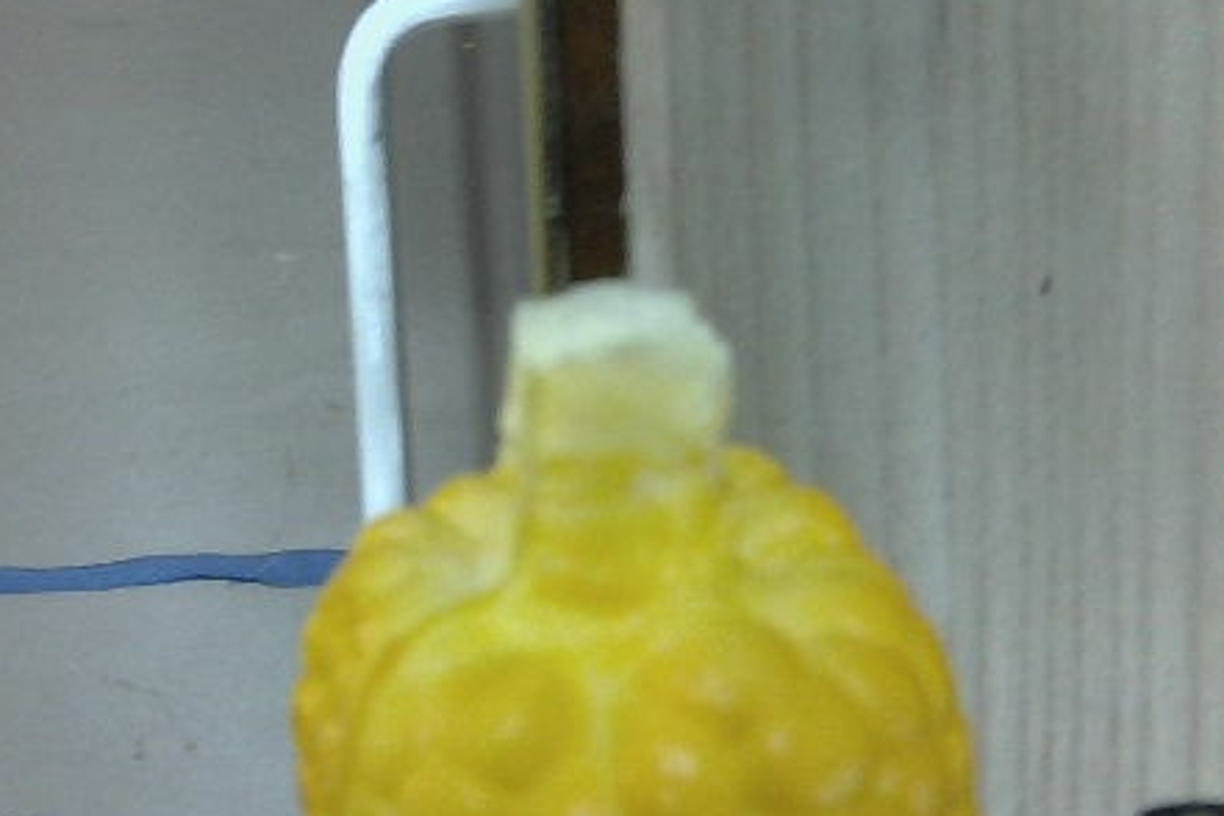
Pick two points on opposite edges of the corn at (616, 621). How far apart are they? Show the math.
Actual span ≈ 5.4 cm
Edges: (312, 621), (922, 621)
Apparent span = 922 - 312 = 610 px
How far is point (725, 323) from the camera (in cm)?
24.1
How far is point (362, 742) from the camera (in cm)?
10.4
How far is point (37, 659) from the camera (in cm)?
38.2
